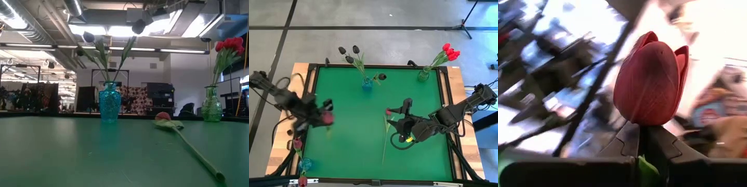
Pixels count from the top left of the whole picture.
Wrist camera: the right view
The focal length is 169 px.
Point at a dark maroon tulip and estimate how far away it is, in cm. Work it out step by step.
Pixel: (651, 78)
Endpoints: (636, 123), (664, 43)
Size in the image = √((664 − 636)² + (123 − 43)²) = 85 px
True size ≈ 4.6 cm
Depth = focal length × true size / size in the image = 169 × 4.6 / 85 = 9.1 cm
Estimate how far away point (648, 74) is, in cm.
8.9
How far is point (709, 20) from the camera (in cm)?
221.0
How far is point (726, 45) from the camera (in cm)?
220.2
